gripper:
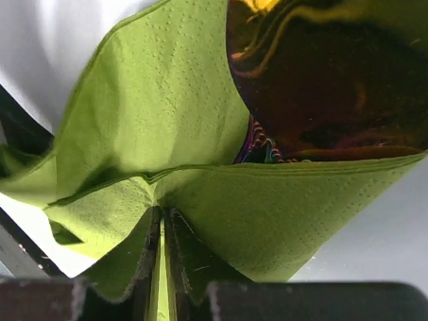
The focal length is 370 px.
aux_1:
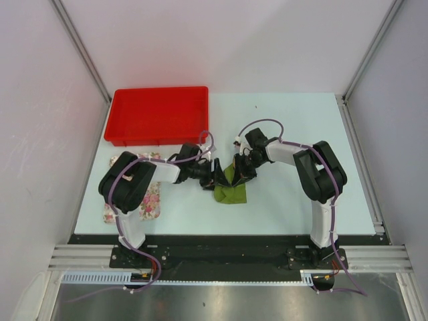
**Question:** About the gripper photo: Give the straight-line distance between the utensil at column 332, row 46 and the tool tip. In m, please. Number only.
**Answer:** 0.096

